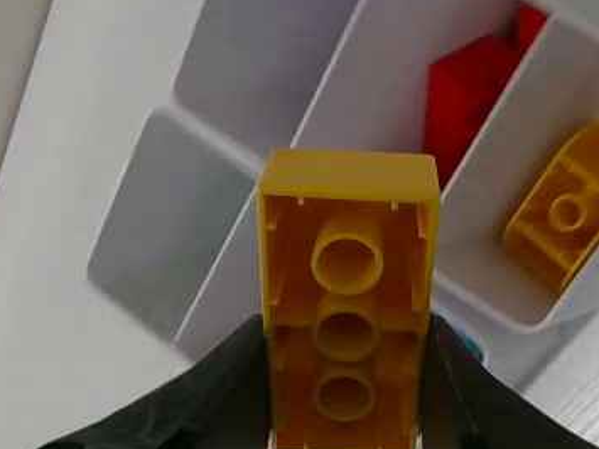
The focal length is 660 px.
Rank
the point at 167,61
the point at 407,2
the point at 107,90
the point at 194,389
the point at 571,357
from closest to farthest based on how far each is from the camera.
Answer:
the point at 194,389 < the point at 407,2 < the point at 571,357 < the point at 167,61 < the point at 107,90

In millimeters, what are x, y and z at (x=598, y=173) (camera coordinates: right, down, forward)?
(109, -19, 232)

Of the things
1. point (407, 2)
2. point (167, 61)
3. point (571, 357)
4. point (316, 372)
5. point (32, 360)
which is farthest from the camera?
point (32, 360)

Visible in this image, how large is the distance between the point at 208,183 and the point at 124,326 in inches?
10.58

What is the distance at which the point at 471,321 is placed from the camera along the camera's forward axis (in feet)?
0.752

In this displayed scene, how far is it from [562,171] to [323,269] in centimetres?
15.1

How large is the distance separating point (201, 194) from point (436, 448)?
8.65 inches

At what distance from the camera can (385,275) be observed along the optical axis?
128mm

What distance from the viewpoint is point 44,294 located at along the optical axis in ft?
2.068

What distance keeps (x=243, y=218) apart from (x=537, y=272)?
114mm

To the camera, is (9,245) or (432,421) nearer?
(432,421)

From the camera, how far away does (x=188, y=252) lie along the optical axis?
32.9 cm

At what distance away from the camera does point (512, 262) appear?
0.813 ft

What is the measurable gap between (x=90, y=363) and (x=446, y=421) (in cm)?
52.7

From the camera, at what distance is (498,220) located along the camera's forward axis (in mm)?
249

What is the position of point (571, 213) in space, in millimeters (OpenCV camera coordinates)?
(102, -4, 240)

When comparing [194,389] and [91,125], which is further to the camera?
[91,125]

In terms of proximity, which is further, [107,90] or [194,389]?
[107,90]

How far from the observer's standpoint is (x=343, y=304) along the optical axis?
125 millimetres

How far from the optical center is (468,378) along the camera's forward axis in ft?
0.332

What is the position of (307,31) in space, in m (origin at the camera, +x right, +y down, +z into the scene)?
(0.004, -0.077, 0.269)

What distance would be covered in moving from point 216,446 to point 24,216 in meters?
0.613

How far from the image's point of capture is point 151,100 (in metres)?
0.501
